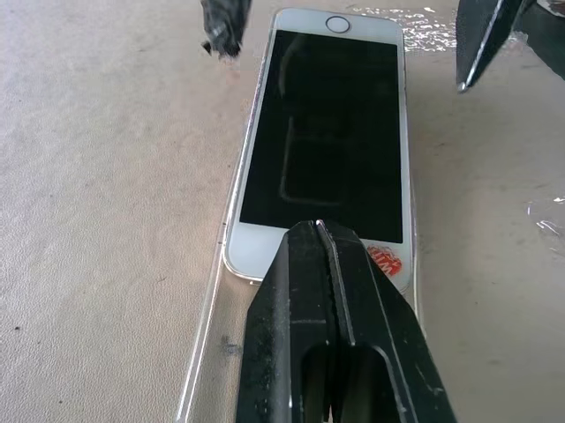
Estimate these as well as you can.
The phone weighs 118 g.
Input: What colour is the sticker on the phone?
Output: Red
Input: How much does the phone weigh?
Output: 118 g
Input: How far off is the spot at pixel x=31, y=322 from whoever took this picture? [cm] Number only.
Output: 9.7
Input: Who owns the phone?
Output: Can't tell from the photo
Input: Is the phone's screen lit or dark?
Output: Dark
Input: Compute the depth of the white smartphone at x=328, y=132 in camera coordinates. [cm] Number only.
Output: 12.1
